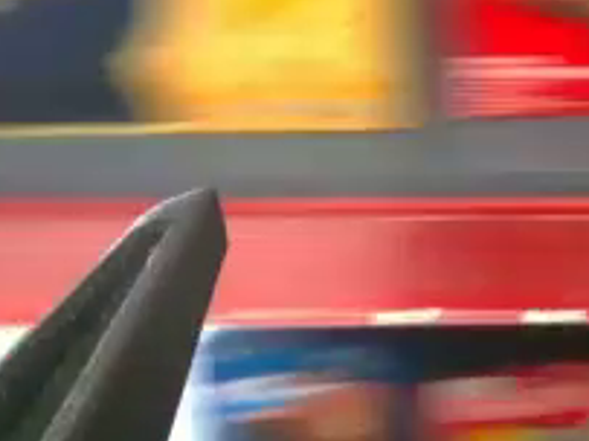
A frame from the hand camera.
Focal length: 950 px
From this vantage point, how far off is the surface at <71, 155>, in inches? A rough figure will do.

11

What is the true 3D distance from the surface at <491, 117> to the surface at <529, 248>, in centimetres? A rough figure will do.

5

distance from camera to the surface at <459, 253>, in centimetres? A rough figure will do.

26

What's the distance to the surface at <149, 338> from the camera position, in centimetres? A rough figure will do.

11

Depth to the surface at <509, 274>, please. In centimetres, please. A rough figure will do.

26

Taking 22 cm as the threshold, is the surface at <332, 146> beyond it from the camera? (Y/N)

Y.

